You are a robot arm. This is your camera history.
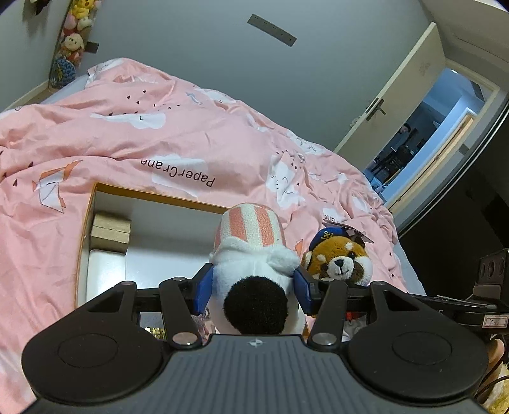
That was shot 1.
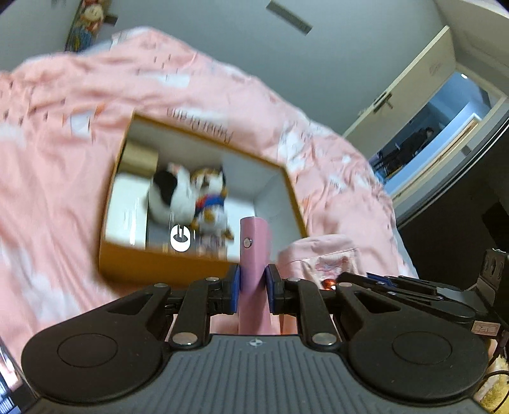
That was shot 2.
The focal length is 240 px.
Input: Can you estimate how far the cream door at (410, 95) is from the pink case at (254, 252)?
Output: 244.4 cm
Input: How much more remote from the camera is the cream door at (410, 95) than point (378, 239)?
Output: 127.1 cm
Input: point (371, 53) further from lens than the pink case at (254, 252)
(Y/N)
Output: Y
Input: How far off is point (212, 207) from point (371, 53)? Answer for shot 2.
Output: 219.4 cm
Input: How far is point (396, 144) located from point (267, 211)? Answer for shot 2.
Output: 462.2 cm
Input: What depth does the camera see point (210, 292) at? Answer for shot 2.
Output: 10.2 cm
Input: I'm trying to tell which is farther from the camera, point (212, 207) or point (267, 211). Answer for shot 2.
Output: point (267, 211)
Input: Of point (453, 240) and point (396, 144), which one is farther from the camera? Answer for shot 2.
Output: point (396, 144)
